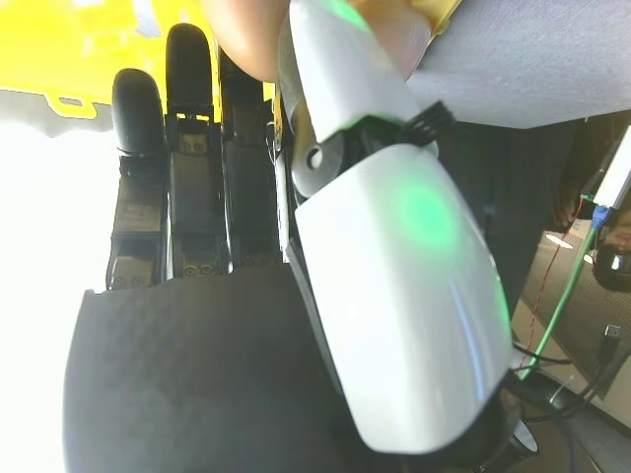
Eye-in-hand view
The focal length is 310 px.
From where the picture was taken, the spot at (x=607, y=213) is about 0.338 meters away.
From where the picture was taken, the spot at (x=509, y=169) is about 0.780 meters away.
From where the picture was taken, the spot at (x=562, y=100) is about 0.333 meters away.
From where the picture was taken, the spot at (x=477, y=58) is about 0.244 meters away.
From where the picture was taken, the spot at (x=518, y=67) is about 0.248 meters away.
